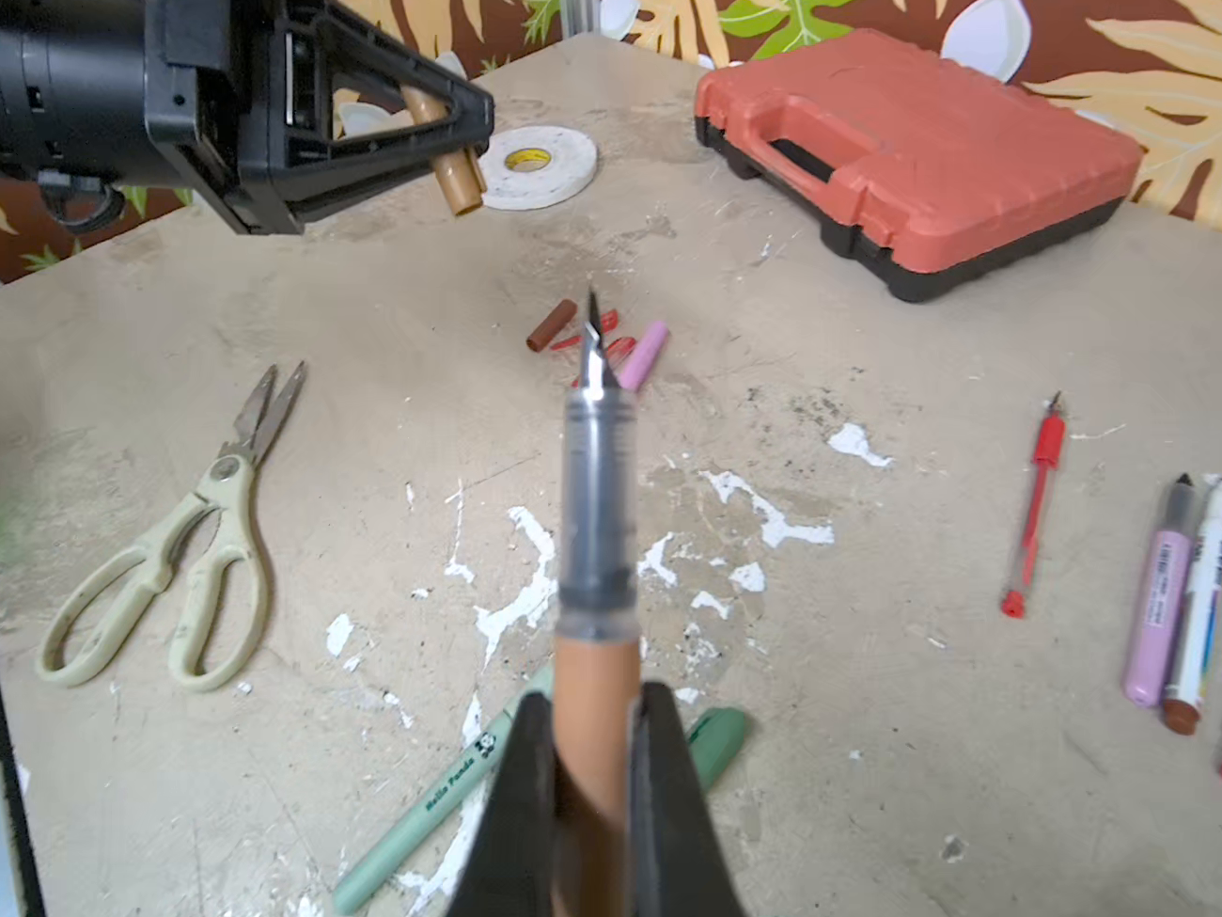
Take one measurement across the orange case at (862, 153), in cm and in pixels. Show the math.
Physical size ≈ 28.4 cm
Opposite edges: (698, 86), (1067, 237)
Size in pixels = √((1067 − 698)² + (237 − 86)²) = 399 px
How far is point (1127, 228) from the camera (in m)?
0.443
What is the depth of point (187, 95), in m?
0.174
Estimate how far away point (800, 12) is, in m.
0.626
